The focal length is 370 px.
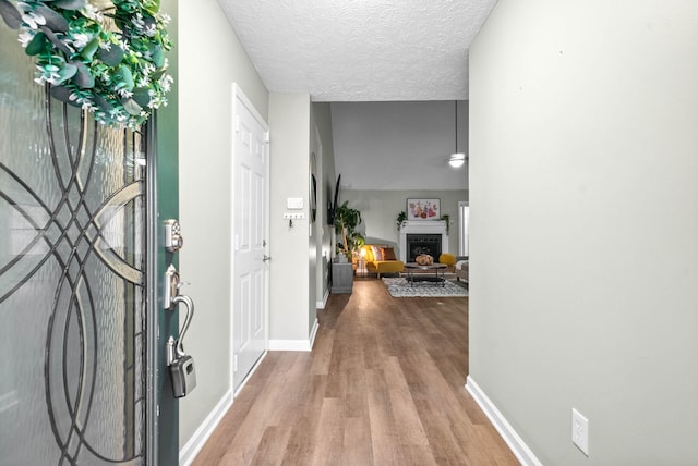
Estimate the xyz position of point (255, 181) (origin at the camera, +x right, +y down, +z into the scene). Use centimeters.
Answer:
(-75, -42, 302)

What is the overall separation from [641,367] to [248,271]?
2370mm

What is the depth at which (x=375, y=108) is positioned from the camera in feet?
25.1

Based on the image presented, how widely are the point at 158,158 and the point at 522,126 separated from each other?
5.27 feet

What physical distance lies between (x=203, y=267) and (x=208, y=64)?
3.59 feet

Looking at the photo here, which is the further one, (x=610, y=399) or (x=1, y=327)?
(x=610, y=399)

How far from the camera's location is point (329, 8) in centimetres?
218

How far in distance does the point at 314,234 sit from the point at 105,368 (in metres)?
3.46

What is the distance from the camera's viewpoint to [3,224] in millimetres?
722

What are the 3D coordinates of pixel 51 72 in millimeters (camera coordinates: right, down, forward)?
(-550, -298, 692)

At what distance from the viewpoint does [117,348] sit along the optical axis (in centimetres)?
112

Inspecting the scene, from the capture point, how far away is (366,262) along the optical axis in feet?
30.7

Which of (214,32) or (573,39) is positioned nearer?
(573,39)

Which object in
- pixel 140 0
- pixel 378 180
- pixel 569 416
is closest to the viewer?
pixel 140 0

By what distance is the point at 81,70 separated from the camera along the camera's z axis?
733mm

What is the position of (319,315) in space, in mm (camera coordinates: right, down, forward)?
(-397, 1090, 4949)

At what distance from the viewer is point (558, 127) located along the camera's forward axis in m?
1.48

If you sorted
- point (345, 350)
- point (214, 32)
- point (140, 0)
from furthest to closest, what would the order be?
1. point (345, 350)
2. point (214, 32)
3. point (140, 0)

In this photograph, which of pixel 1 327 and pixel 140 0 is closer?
pixel 1 327

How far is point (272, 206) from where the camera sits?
11.5 feet

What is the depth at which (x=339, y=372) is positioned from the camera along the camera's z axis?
9.52 feet

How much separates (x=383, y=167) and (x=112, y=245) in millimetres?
8657

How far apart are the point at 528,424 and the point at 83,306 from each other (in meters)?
1.83
